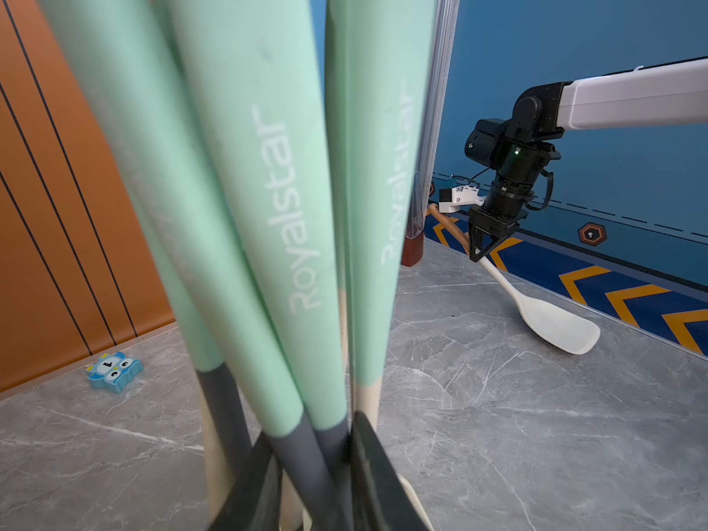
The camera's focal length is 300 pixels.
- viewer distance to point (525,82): 26.6 inches
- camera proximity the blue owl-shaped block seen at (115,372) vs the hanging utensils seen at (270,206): the hanging utensils
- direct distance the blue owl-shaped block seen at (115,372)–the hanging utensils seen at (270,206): 20.2 inches
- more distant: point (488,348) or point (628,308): point (628,308)
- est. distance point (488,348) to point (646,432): 7.4 inches
